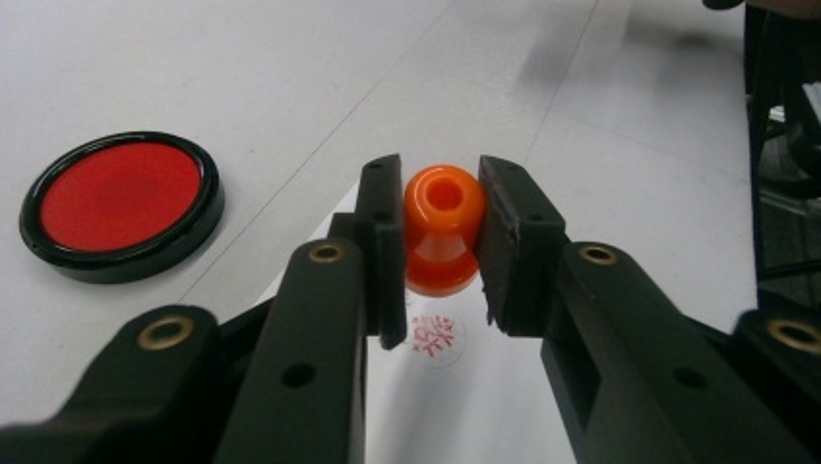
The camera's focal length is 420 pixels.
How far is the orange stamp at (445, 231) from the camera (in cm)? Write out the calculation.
Physical size ≈ 3.2 cm
Endpoints: (445, 165), (445, 294)
Size in the image = 294 - 165 = 129 px
Depth = focal length * physical size / size in the image = 420 * 3.2 / 129 = 10.4 cm
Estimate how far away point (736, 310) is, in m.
0.168
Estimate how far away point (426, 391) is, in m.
0.139
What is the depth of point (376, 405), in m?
0.135
